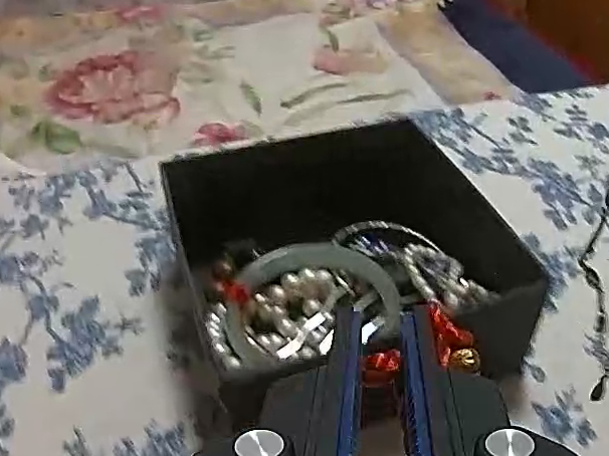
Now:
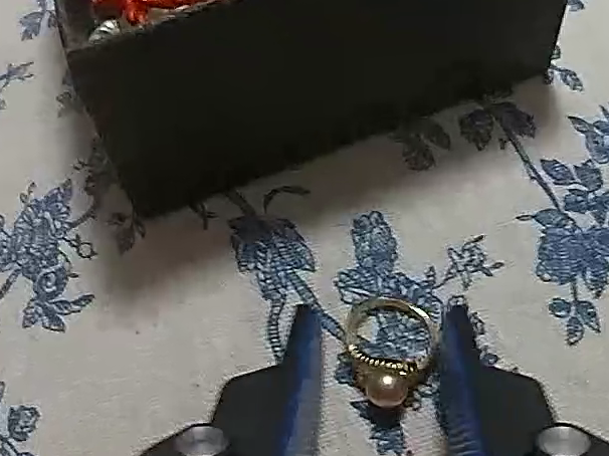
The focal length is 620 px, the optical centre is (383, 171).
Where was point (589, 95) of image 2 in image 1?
[549, 386]
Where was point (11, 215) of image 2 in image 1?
[139, 442]
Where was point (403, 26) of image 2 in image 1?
hidden
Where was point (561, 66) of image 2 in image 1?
[532, 363]
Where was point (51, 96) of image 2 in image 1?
[161, 353]
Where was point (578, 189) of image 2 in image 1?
out of view
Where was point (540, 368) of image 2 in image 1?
out of view
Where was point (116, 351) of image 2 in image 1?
out of view
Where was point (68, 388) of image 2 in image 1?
out of view
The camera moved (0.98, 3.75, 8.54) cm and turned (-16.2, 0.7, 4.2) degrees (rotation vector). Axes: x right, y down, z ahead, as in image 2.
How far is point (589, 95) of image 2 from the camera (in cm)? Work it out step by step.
In image 1: (549, 386)
Lens distortion: too large to triangulate
Depth by eye: about 18.1 cm
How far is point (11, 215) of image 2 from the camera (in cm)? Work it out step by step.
In image 1: (139, 442)
Lens distortion: too large to triangulate
Depth by eye: about 14.9 cm
